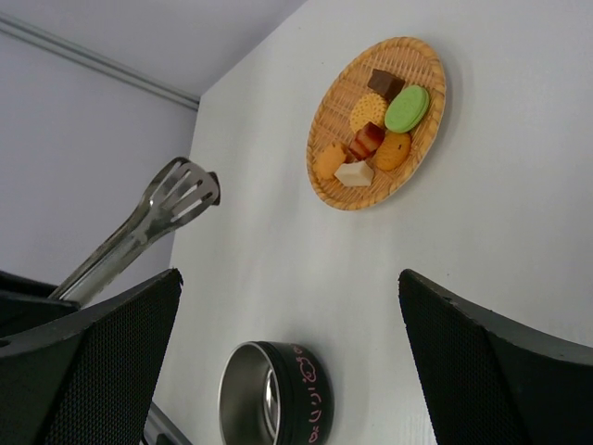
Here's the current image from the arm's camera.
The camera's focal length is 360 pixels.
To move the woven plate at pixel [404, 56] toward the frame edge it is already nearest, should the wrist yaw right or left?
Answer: left
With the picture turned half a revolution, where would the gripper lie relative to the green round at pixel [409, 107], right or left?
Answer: right
